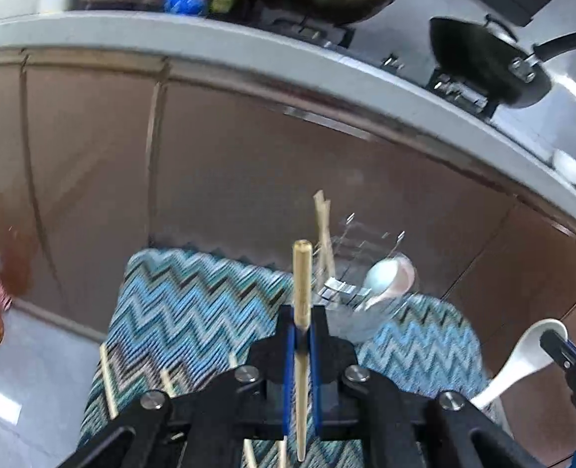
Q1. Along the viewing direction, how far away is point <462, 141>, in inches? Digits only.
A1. 13.8

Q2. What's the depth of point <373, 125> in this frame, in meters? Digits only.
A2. 0.351

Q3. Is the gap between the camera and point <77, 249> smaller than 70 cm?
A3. yep

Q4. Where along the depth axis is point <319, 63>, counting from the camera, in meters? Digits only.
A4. 0.303

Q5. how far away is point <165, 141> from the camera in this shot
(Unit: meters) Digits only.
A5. 0.370

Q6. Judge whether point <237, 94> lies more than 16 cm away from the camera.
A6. yep

